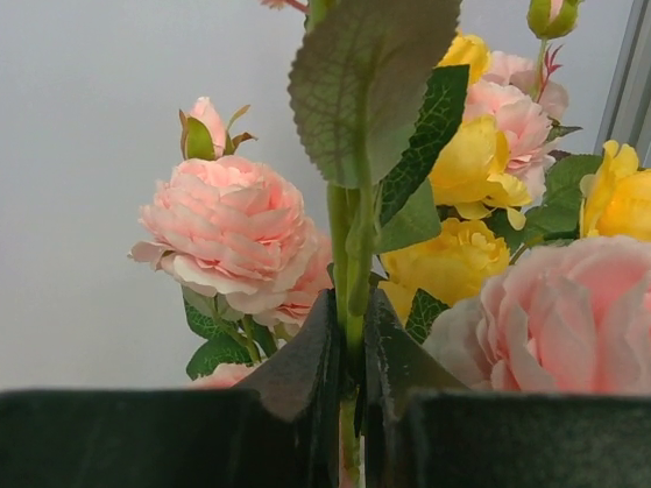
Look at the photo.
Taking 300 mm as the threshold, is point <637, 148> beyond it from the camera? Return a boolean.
True
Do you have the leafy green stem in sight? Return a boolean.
True
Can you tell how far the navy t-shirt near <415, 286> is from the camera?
Not in view
